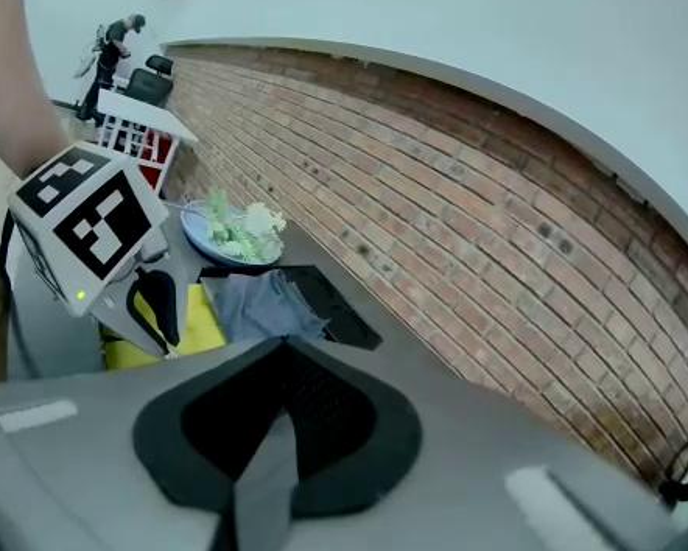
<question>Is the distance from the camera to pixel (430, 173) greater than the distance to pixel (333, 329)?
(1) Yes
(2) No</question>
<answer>(1)</answer>
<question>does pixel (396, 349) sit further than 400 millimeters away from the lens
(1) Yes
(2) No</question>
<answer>(1)</answer>
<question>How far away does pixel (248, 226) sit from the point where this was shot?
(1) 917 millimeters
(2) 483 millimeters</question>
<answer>(2)</answer>
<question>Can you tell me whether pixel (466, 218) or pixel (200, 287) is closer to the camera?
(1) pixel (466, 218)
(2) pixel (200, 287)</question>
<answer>(2)</answer>
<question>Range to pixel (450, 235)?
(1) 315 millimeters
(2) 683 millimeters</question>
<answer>(2)</answer>
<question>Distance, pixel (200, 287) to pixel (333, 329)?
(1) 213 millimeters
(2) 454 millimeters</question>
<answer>(1)</answer>
